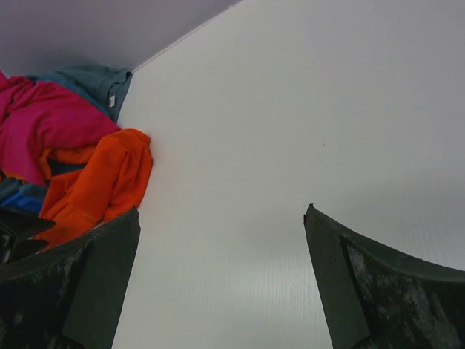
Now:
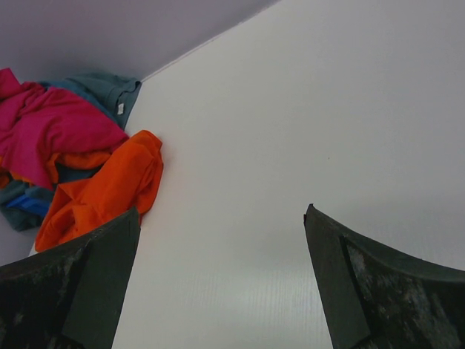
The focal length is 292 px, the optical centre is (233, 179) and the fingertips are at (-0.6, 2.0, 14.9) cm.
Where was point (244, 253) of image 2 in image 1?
[238, 247]
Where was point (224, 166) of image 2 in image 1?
[213, 160]
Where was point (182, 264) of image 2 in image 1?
[176, 260]
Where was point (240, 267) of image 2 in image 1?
[236, 261]
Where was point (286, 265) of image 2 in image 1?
[282, 257]
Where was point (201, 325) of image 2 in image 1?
[199, 322]
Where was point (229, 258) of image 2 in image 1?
[224, 253]
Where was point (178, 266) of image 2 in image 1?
[173, 262]
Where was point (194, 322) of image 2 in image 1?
[192, 319]
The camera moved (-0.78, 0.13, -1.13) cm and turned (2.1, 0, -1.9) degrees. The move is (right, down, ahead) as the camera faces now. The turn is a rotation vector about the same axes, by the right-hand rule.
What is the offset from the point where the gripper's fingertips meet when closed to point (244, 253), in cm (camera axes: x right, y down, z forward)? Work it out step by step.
Same point in image 1: (238, 247)
Lens distortion: small
Without the rotation = (238, 247) rotated by (-2.1, 0, 1.9) degrees = (236, 259)
Shift in x = 236 - 244 = -8 px, too small to triangulate
Depth ≈ 32.6 cm
Right of the camera = (x - centre x) · depth / focal length = (244 - 233) · 32.6 / 292 = 1.2 cm
Down from the camera = (y - centre y) · depth / focal length = (253 - 179) · 32.6 / 292 = 8.3 cm
Offset = (right, down, depth) - fingertips = (1.2, 8.3, 32.6) - (-0.6, 2.0, 14.9) = (1.8, 6.3, 17.7) cm
Between the fingers? no
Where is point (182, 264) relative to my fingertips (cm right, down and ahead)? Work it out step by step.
Same point in image 1: (176, 260)
Lens distortion: small
Without the rotation = (176, 260) rotated by (-2.1, 0, 1.9) degrees = (173, 270)
Shift in x = 173 - 182 = -9 px, too small to triangulate
Depth ≈ 37.6 cm
Right of the camera ≈ -6.6 cm
Down from the camera ≈ 11.1 cm
Offset = (right, down, depth) - fingertips = (-6.6, 11.1, 37.6) - (-0.6, 2.0, 14.9) = (-6.0, 9.1, 22.7) cm
Between the fingers? no
